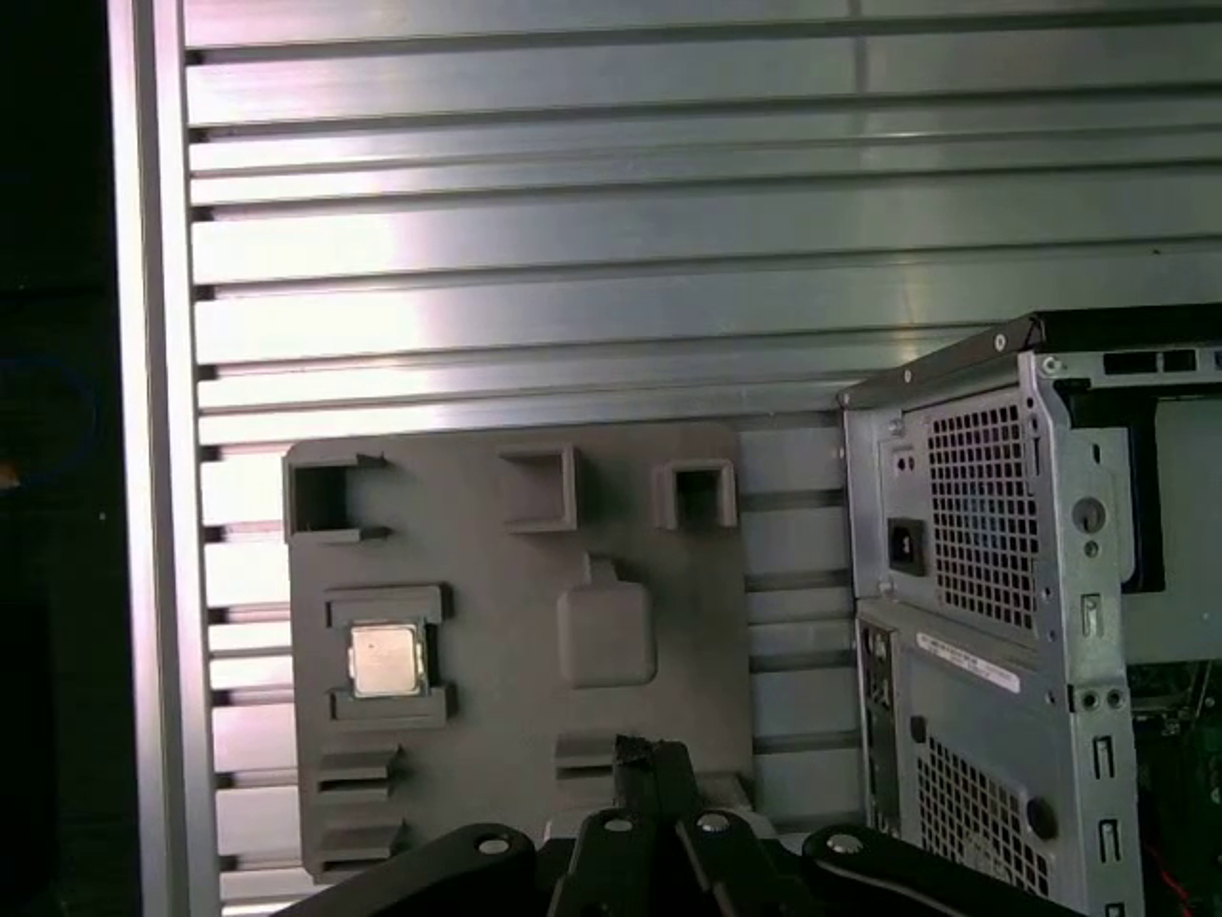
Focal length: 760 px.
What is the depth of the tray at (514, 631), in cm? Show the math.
Physical span ≈ 21.9 cm
Edge pixels: (294, 662), (748, 638)
Span in the image = √((748 - 294)² + (662 - 638)²) = 455 px
Distance = focal length · physical span / span in the image = 760 · 21.9 / 455 = 36.6 cm
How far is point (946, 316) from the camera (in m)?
0.381
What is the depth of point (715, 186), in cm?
38.1
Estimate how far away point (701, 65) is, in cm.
38.3
